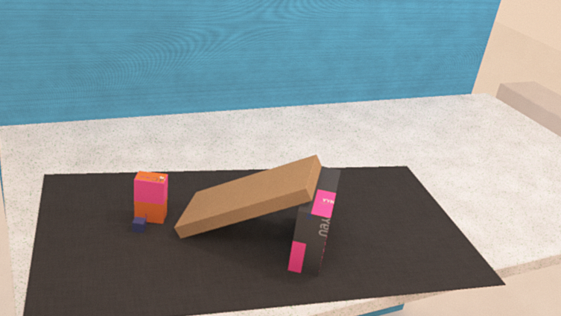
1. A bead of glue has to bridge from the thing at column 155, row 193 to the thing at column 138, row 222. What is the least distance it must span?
1.2 centimeters.
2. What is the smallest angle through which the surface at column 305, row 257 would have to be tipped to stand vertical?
0°.
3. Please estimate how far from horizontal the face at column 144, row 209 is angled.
90°.
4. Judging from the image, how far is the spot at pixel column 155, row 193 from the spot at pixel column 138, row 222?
5.1 centimeters.
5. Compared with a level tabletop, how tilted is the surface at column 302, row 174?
32°.
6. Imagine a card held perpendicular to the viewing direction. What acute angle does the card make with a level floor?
61°.
